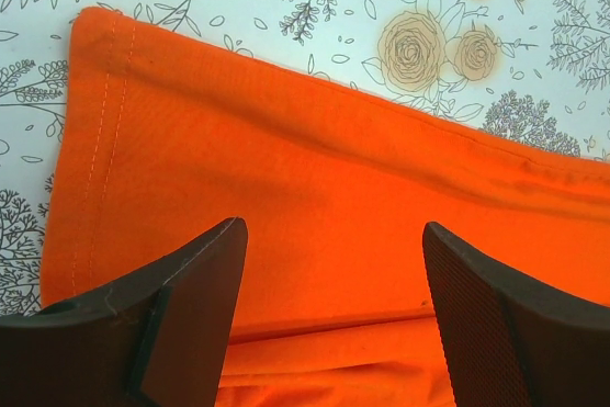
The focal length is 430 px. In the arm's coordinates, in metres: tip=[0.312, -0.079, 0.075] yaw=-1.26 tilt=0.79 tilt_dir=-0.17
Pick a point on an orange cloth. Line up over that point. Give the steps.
Orange cloth: at (191, 135)
Where the gripper would land: (280, 195)
Error right in the picture ≈ -0.039 m
Error up in the picture ≈ 0.029 m
Picture right, in the arm's axes = (cos(yaw), sin(yaw)) = (cos(-1.26), sin(-1.26)) = (0.306, -0.952)
Picture up, in the arm's axes = (-sin(yaw), cos(yaw)) = (0.952, 0.306)
Move = error right × picture right + error up × picture up = -0.039 × (0.306, -0.952) + 0.029 × (0.952, 0.306) = (0.016, 0.046) m
Goal = tip + move = (0.312, -0.079) + (0.016, 0.046) = (0.328, -0.033) m
Distance to move = √(0.016² + 0.046²) = 0.049 m
Lined up already (within 0.02 m)? 0.049 ≥ 0.02, so no
